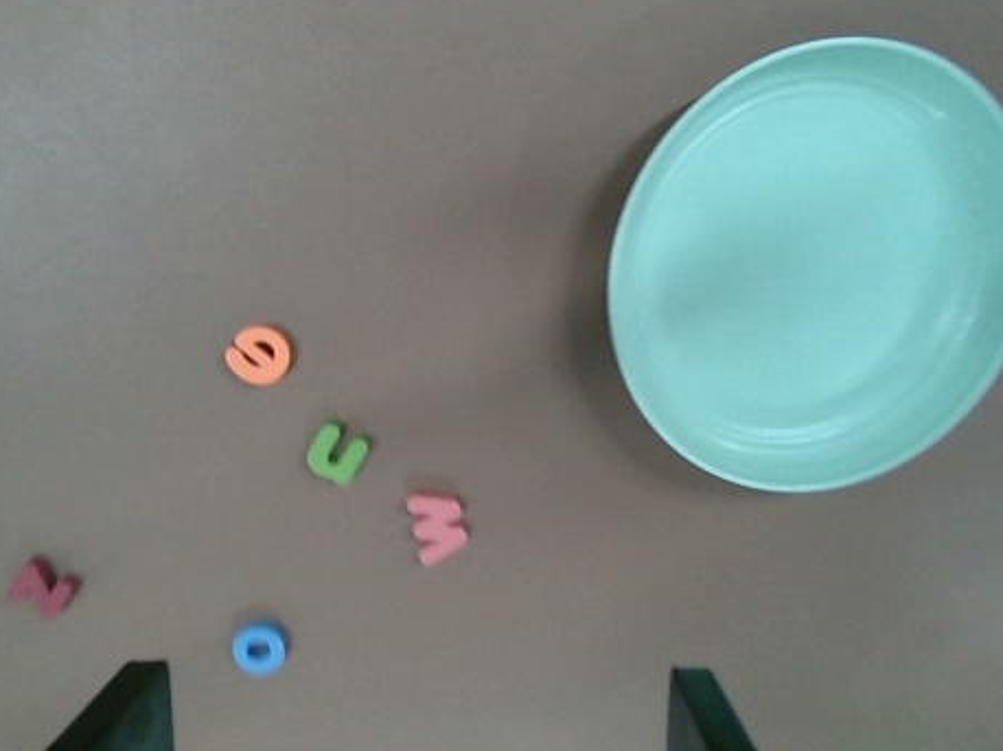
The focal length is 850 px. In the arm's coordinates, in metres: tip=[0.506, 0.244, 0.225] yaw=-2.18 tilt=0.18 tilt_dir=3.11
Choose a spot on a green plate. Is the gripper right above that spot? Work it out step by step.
Green plate: at (826, 261)
Going straight down, the gripper lands at: (402, 376)
Gap right in the image: about 0.194 m
Gap up in the image: about 0.049 m
Image right, in the arm's axes = (cos(yaw), sin(yaw)) = (cos(-2.18), sin(-2.18)) = (-0.572, -0.820)
Image up, in the arm's axes = (-sin(yaw), cos(yaw)) = (0.820, -0.572)
Move = gap right * image right + gap up * image up = 0.194 * (-0.572, -0.820) + 0.049 * (0.820, -0.572) = (-0.071, -0.187) m
Goal = tip + move = (0.506, 0.244) + (-0.071, -0.187) = (0.435, 0.057) m
Length of the move = sqrt((-0.071)^2 + (-0.187)^2) = 0.200 m
Lined up (within 0.02 m)? 0.200 >= 0.02, so no
